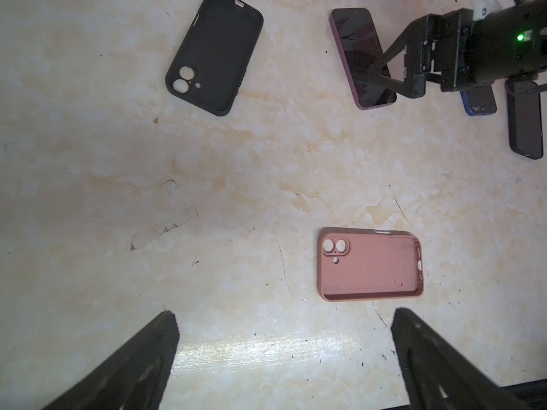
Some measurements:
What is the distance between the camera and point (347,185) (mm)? I'd say 300 millimeters.
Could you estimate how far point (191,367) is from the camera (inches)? About 9.1 inches from the camera.
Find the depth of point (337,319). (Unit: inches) It's 10.8 inches away.
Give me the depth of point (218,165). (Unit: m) Estimated at 0.263 meters.
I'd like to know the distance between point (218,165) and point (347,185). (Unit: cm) Looks like 16.6 centimeters.
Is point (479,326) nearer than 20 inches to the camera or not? yep
